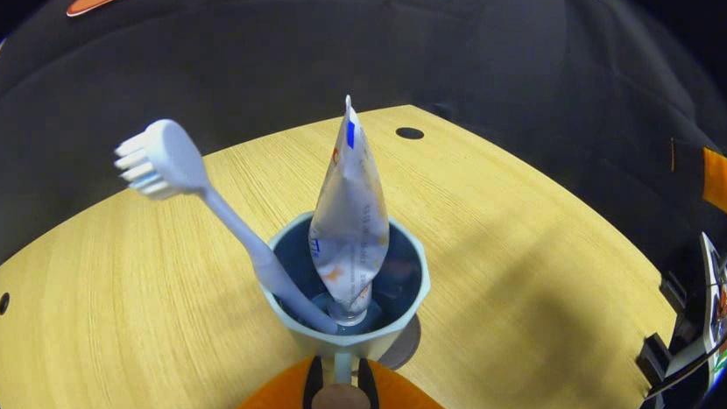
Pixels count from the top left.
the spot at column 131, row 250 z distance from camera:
273 millimetres
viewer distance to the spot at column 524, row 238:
315 millimetres
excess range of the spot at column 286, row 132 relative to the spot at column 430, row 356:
300 millimetres
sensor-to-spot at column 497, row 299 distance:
245 millimetres
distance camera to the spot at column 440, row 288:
254 millimetres
